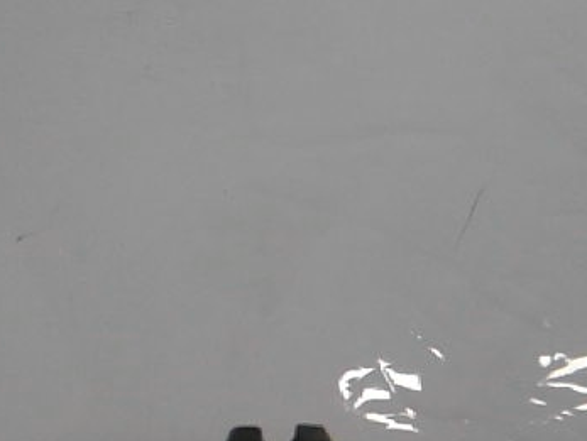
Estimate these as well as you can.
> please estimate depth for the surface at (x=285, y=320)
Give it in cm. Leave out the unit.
19.3
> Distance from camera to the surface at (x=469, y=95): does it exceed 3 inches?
Yes
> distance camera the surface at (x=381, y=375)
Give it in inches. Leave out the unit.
7.4
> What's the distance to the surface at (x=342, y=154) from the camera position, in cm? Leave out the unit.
20.5
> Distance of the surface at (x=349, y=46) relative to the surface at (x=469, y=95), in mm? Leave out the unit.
32
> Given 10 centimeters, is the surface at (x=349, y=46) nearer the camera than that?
No
